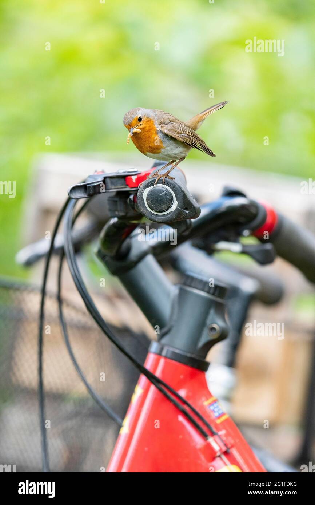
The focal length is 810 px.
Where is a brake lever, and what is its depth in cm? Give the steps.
Position in the image: (104, 184)
Opposite edges: (67, 193), (140, 173)
Span in the image = √((140 - 67)² + (193 - 173)²) = 76 px
Physical span ≈ 7.0 cm
Depth = focal length · physical span / span in the image = 810 · 7.0 / 76 = 74.6 cm
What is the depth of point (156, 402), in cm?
86.6
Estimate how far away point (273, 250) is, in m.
0.968
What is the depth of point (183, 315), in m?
0.876
